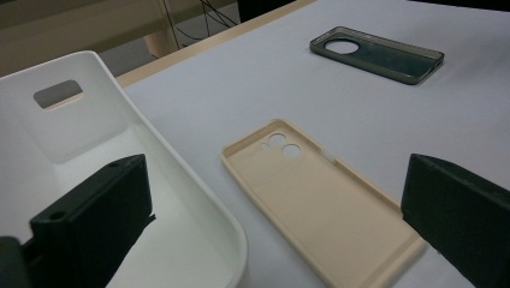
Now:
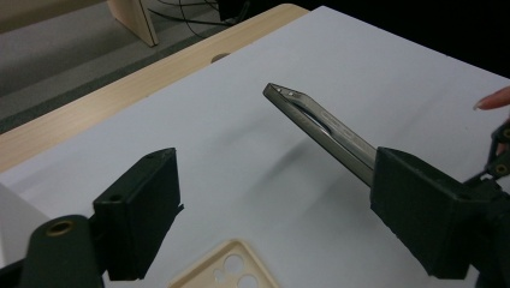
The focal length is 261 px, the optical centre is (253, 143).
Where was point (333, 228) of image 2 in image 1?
[364, 115]
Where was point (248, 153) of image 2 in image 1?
[282, 78]
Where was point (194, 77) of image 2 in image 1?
[231, 42]
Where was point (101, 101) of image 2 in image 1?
[155, 68]
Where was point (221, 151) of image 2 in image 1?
[259, 80]
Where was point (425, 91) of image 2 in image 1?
[439, 30]
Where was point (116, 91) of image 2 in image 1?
[166, 61]
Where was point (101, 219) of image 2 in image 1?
on the gripper
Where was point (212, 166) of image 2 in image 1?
[252, 88]
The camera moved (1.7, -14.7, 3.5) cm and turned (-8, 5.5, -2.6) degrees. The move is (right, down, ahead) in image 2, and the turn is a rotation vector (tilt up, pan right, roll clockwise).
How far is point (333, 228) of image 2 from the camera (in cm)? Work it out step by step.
In image 1: (364, 115)
Lens distortion: small
Corrected for the turn = (364, 115) rotated by (8, -5.5, 2.6) degrees = (340, 84)
Shift in y = 84 - 228 = -144 px
Pixels from centre = 84 - 143 = -59 px
Depth = (focal length * move down - pixels from centre * move ahead) / shift = (261 * (-14.7) - (-59) * 3.5) / (-144) = (-3836.7 - (-206.5)) / (-144) = -3630.2 / (-144) = 25.2 cm
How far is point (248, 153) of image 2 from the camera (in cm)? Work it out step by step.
In image 1: (282, 78)
Lens distortion: small
Corrected for the turn = (282, 78) rotated by (8, -5.5, 2.6) degrees = (261, 39)
Shift in y = 39 - 153 = -114 px
Pixels from centre = 39 - 143 = -104 px
Depth = (focal length * move down - pixels from centre * move ahead) / shift = (261 * (-14.7) - (-104) * 3.5) / (-114) = (-3836.7 - (-364)) / (-114) = -3472.7 / (-114) = 30.5 cm
